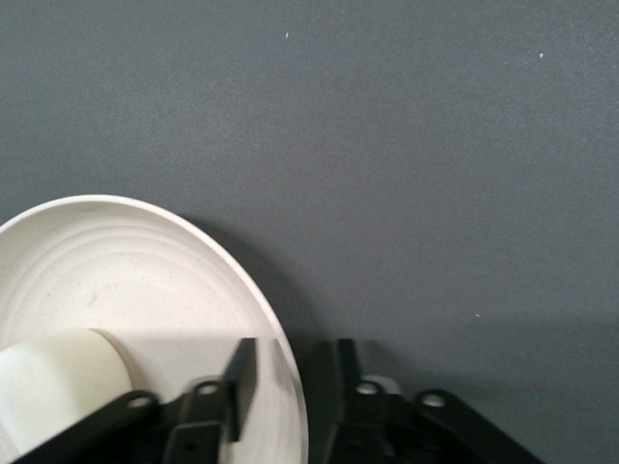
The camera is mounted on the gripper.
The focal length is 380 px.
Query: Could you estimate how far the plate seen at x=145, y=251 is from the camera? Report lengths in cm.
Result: 18.2 cm
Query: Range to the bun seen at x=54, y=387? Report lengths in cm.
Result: 15.5 cm
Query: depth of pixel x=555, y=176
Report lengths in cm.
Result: 15.3 cm
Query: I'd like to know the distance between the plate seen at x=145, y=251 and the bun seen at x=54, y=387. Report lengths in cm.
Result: 6.7 cm
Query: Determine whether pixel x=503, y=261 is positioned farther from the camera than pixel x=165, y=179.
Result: no
